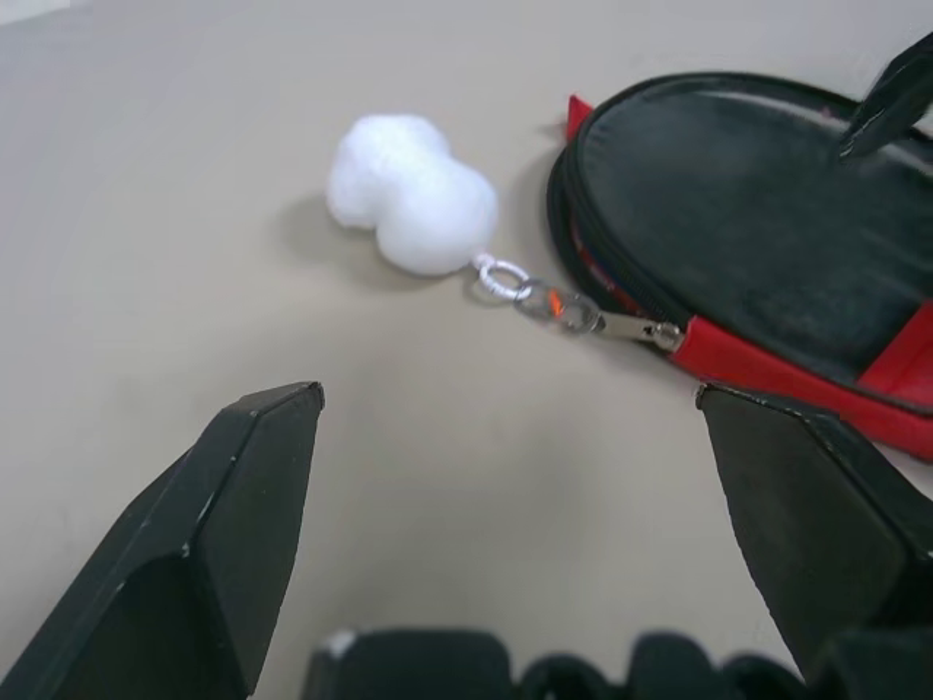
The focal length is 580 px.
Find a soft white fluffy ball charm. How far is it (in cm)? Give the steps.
Location: (400, 185)
Endpoints: (341, 140), (484, 248)
Size in pixels = √((484 - 341)² + (248 - 140)²) = 179 px
True size ≈ 5.6 cm
Depth = focal length · true size / size in pixels = 580 · 5.6 / 179 = 18.1 cm
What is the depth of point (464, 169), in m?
0.185
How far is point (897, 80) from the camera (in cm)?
17.8
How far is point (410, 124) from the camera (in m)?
0.183
